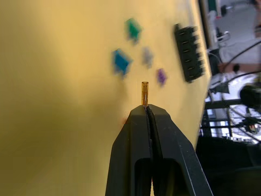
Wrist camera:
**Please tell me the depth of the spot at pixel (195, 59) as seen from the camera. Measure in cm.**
approx. 28.4 centimetres

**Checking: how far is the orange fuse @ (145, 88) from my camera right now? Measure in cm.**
approx. 11.4 centimetres

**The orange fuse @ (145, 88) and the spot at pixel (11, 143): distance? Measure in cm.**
approx. 8.1 centimetres

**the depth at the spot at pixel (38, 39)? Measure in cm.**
approx. 8.6 centimetres

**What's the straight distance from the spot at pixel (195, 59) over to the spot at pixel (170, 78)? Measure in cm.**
approx. 7.9 centimetres

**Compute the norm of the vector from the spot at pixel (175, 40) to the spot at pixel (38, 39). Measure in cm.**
approx. 27.0 centimetres

